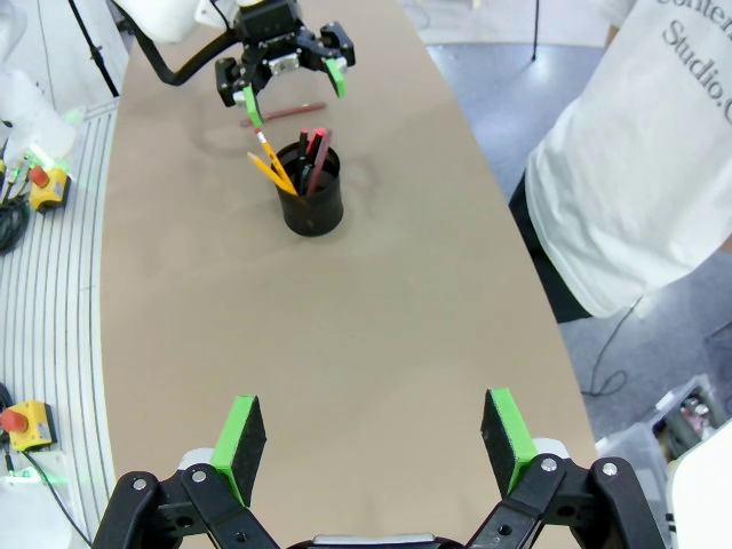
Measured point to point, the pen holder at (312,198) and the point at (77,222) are 589 millimeters apart.
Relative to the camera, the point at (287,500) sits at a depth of 425 millimeters.
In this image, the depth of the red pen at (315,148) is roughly 474 millimeters.
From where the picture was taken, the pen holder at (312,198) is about 471 millimeters away.
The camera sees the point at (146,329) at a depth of 495 millimeters.
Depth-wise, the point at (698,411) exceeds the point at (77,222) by 402 millimeters.
